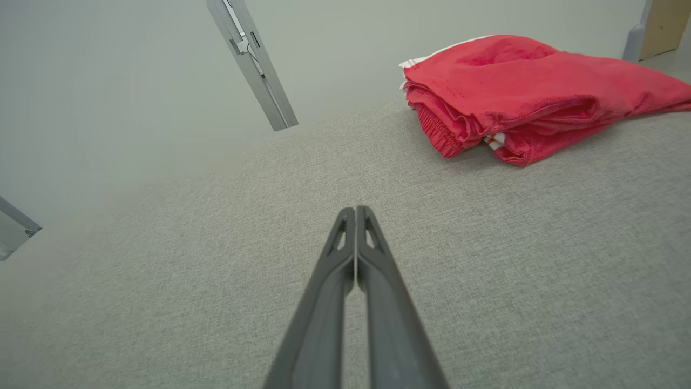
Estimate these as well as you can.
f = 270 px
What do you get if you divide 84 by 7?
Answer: Twelve
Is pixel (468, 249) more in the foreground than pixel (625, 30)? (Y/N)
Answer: Y.
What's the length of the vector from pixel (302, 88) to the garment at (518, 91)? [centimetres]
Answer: Around 59.1 cm.
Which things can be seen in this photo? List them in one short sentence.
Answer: There is a folded red garment with some white parts, a grey textured surface, a pale wall with metal strips, and a grey two-fingered gripper.
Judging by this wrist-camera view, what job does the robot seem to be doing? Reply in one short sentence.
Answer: It seems to be handling or folding clothing.
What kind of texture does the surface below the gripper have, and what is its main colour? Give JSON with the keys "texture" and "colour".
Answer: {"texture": "fine speckled weave", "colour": "grey"}
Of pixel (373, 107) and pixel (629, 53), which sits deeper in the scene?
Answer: Pixel (629, 53).
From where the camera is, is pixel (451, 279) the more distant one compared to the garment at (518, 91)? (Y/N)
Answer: N.
